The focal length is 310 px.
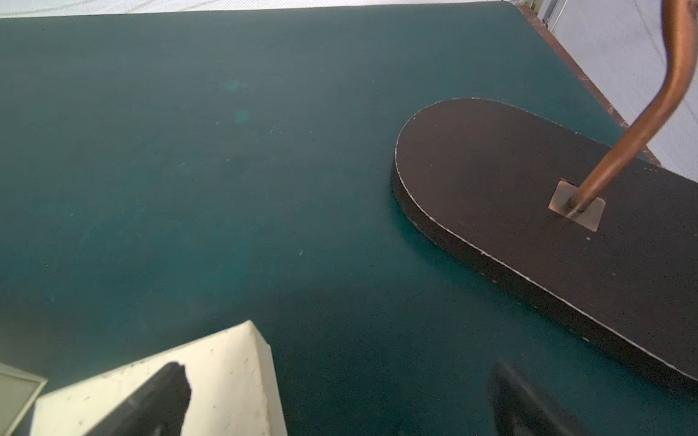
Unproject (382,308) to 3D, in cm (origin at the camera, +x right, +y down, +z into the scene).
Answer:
(1.7, 4.6, 17.4)

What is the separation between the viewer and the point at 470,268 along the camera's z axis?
7.54 inches

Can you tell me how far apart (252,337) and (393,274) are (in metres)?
0.092

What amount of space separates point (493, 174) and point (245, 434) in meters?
0.189

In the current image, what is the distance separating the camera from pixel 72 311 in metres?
0.156

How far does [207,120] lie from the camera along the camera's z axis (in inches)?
9.59

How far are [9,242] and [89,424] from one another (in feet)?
0.479

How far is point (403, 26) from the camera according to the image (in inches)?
13.70

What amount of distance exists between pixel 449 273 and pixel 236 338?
0.406 feet

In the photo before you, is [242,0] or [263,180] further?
[242,0]

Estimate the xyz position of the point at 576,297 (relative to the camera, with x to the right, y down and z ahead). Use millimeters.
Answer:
(113, 37, 166)

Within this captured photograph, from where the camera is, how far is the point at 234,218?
0.641ft

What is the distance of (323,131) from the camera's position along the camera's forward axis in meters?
0.245

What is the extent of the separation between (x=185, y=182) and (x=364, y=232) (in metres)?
0.128

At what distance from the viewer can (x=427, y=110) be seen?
24.1 cm

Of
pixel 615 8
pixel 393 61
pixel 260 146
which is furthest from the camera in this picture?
pixel 615 8

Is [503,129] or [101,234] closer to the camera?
[101,234]

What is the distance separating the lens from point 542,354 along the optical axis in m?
0.168

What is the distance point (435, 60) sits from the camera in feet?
1.031

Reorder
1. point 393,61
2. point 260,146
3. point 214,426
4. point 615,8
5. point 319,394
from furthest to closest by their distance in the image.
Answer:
1. point 615,8
2. point 393,61
3. point 260,146
4. point 319,394
5. point 214,426

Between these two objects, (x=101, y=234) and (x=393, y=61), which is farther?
(x=393, y=61)

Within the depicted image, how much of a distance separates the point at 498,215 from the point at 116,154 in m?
0.266

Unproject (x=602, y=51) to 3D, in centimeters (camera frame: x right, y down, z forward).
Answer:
(27.8, -17.3, 36.0)
